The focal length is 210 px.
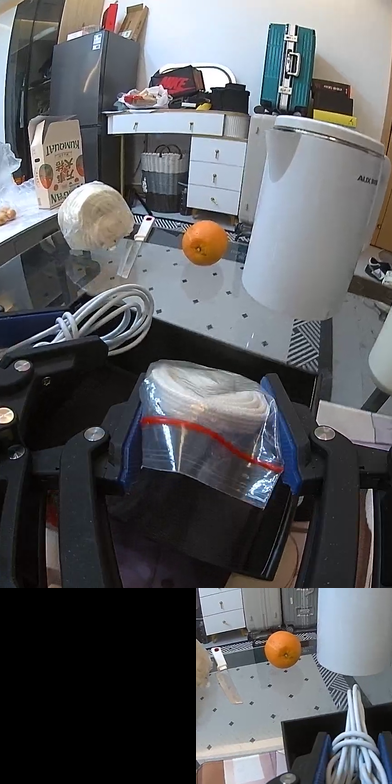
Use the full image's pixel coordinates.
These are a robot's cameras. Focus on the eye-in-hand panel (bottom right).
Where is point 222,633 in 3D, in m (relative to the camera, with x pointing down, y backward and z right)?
(-0.427, -1.679, -0.625)

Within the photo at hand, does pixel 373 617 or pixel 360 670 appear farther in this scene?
pixel 360 670

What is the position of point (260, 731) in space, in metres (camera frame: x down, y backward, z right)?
(0.056, -0.261, -0.043)

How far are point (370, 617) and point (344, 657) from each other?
0.260ft

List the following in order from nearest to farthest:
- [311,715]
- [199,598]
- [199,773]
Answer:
[199,773] → [311,715] → [199,598]

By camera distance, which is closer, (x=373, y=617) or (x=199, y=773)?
(x=199, y=773)

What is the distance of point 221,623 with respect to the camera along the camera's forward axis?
5.245 ft

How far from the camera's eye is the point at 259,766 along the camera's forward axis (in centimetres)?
21.8

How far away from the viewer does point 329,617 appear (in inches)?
12.54

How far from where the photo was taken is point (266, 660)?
415 mm

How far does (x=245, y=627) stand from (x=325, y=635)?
1452 mm

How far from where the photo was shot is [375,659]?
33.2 centimetres

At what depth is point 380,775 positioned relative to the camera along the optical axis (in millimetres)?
84

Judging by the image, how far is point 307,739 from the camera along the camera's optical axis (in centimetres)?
16.5

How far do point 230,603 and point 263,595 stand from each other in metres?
0.268

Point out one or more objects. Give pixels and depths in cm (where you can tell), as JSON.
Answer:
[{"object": "black box", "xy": [329, 726], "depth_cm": 16.6}, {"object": "glass desk", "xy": [274, 702]}, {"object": "knife", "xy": [226, 678], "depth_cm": 37.1}]

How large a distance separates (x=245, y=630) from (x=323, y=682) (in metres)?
1.484

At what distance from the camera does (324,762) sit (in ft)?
0.320
